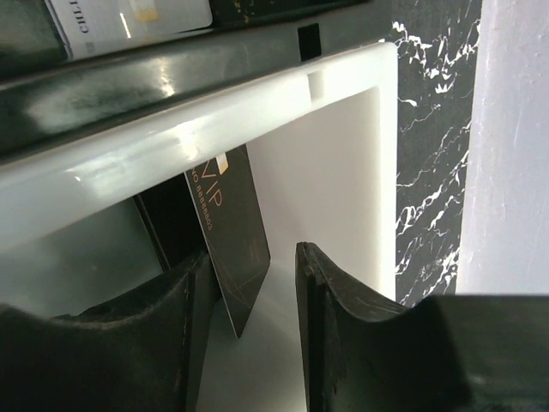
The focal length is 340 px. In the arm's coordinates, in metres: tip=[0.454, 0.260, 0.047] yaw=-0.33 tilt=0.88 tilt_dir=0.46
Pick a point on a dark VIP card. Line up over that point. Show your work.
Dark VIP card: pixel (221, 188)
Where the gripper would land: (247, 242)
Offset right in the picture ~ -0.015 m
Offset up in the picture ~ 0.028 m
Picture right, in the arm's axes = (cos(yaw), sin(yaw)) = (cos(-0.33), sin(-0.33)) = (0.946, -0.324)
Picture up, in the arm's axes = (-sin(yaw), cos(yaw)) = (0.324, 0.946)
Move = offset right * picture right + offset up * picture up = -0.015 * (0.946, -0.324) + 0.028 * (0.324, 0.946) = (-0.005, 0.031) m
Target = tip + move = (0.454, 0.260) + (-0.005, 0.031) = (0.449, 0.291) m
Length of the move = sqrt((-0.005)**2 + 0.031**2) = 0.031 m
Already lined up (within 0.02 m)? 0.031 >= 0.02, so no
